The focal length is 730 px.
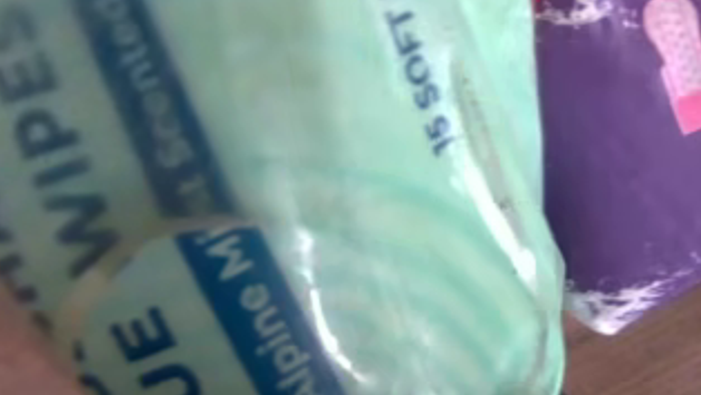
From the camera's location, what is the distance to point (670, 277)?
0.294 feet

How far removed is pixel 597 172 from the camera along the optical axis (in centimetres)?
8.6

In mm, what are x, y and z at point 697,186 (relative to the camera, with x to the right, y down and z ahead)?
(43, -1, 86)

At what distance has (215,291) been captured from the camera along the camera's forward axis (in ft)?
0.207

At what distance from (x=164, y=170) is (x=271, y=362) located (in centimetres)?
2.0

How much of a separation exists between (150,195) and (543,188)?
4.6 cm

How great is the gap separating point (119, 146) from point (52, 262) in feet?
0.039

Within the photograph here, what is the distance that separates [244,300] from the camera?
6.3cm

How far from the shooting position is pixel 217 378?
0.063 meters

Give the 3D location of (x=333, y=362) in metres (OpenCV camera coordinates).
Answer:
(-0.001, 0.014, 0.064)

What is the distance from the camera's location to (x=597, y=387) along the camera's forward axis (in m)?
0.158

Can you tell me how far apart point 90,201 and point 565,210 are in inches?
2.12

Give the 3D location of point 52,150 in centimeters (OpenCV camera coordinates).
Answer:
(-2.7, -0.4, 7.0)

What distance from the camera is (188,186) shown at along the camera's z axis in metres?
0.068

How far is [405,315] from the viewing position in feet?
0.223

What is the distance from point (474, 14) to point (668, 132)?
28 millimetres

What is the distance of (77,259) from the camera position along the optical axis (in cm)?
6.8

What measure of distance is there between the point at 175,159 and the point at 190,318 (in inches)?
0.59
